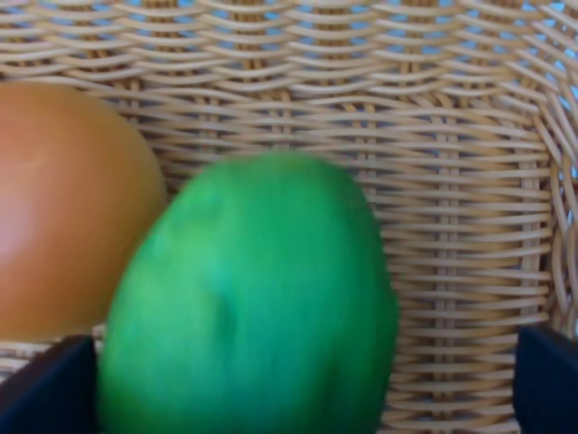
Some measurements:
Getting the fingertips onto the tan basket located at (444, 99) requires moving 4.5 cm to the right, 4.3 cm up and 7.5 cm forward.
